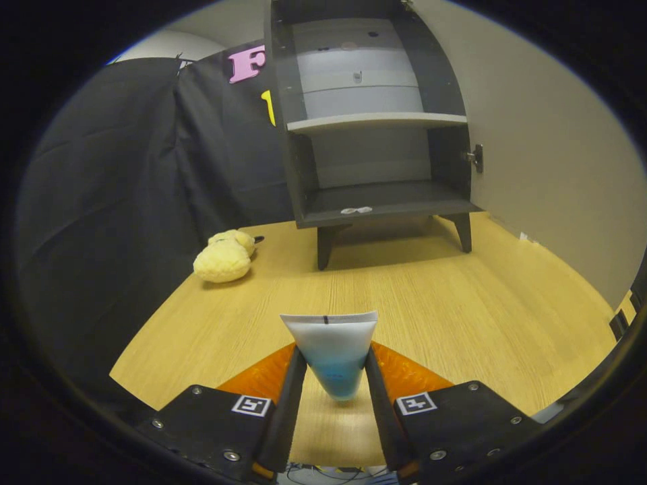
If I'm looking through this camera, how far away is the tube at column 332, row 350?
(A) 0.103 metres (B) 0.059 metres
A
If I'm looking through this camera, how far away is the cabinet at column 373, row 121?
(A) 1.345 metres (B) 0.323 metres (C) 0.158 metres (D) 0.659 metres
B
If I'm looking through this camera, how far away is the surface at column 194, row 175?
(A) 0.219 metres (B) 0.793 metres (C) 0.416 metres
B
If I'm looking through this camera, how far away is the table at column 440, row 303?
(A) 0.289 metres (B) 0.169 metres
A
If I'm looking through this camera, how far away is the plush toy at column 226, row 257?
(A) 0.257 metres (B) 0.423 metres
B
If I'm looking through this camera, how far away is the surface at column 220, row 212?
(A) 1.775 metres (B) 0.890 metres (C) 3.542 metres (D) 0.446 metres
B
